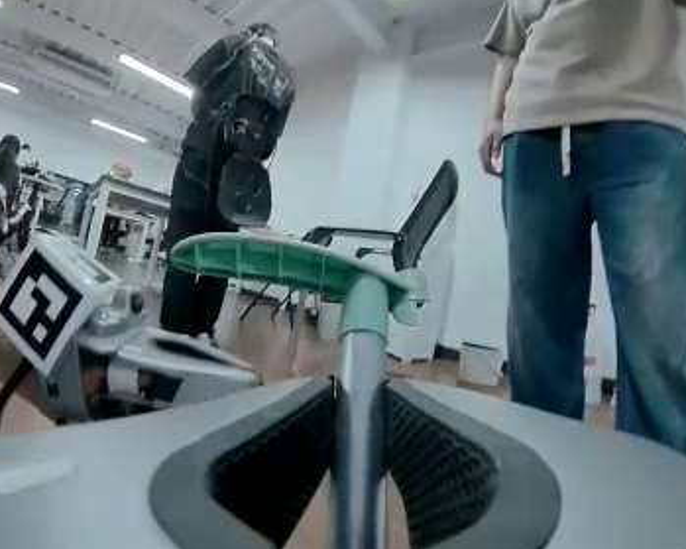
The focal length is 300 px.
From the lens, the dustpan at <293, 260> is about 136 mm away.
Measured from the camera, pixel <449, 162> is 974 mm away.
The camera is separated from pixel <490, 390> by 1345 mm.
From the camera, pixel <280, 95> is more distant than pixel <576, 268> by 686 mm.
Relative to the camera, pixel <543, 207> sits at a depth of 485 mm.
